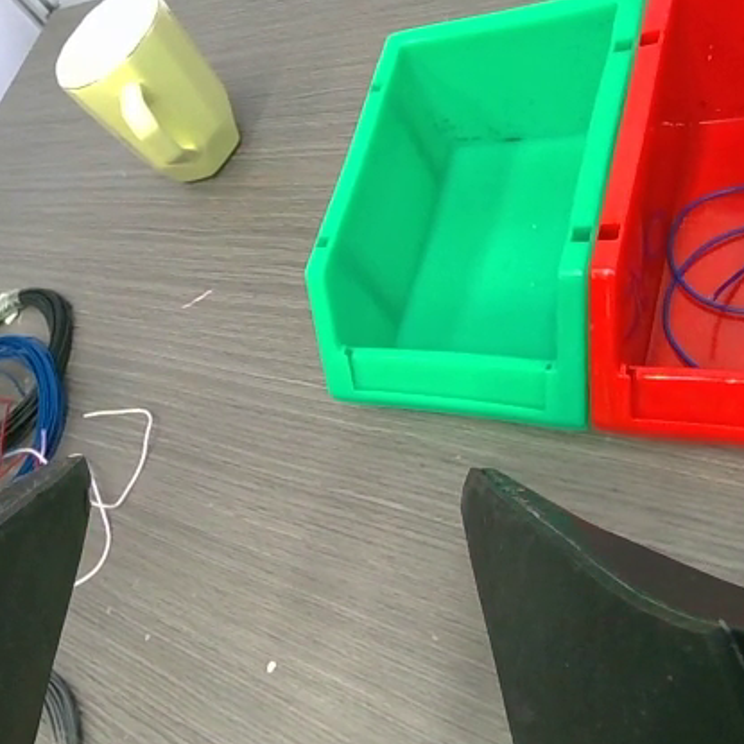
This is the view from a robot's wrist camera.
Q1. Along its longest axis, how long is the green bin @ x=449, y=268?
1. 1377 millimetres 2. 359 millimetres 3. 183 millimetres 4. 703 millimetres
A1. 3

